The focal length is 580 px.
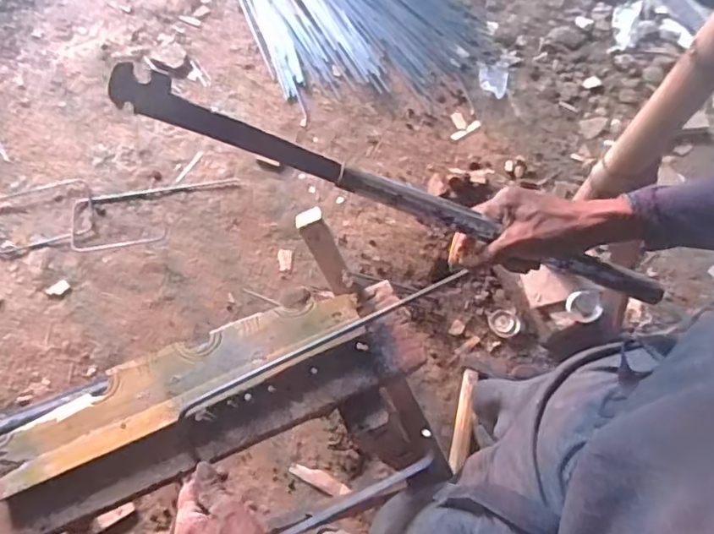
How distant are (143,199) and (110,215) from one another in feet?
0.323

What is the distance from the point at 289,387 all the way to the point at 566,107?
60.48 inches

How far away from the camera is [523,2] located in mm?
2028

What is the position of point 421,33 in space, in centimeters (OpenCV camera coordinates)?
(21.4, -77.5, 191.3)

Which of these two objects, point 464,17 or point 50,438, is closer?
point 50,438

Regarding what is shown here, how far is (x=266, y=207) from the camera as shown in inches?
64.54

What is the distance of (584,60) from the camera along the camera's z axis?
1945 millimetres

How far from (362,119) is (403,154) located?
17.4 cm

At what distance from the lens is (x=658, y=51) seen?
194.9cm

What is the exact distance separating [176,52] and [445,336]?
1.246 m

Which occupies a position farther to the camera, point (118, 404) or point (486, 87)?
point (486, 87)

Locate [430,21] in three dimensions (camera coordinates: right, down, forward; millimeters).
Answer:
(246, -827, 1944)

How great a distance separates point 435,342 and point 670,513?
4.079 feet

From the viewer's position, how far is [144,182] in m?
1.650

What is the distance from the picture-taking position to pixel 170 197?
5.385ft

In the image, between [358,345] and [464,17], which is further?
[464,17]

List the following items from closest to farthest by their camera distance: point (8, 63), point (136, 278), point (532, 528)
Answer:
point (532, 528) → point (136, 278) → point (8, 63)

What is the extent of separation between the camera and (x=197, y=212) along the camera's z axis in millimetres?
1619

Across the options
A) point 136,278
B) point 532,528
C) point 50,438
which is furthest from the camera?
point 136,278

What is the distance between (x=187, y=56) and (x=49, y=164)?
55.0 centimetres

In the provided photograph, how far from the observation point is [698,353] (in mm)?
356

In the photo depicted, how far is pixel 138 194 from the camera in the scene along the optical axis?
163.6cm

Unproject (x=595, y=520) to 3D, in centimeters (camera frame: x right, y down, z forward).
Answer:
(15.4, 16.3, 37.3)
